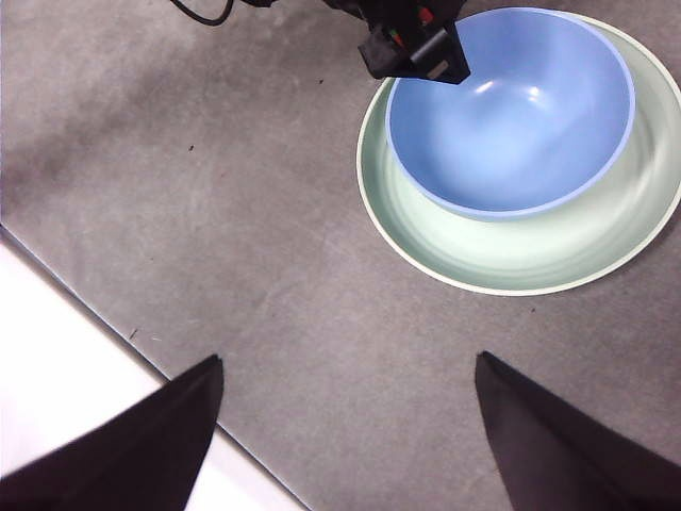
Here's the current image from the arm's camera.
1. How much distance separates the camera from the bowl at (x=511, y=106), in cm?
34.1 centimeters
2. For a straight-on approach to the bowl at (x=511, y=106), what lateral and vertical repositioning does the gripper need first, in cm?
11.4 centimeters to the right, then 4.6 centimeters up
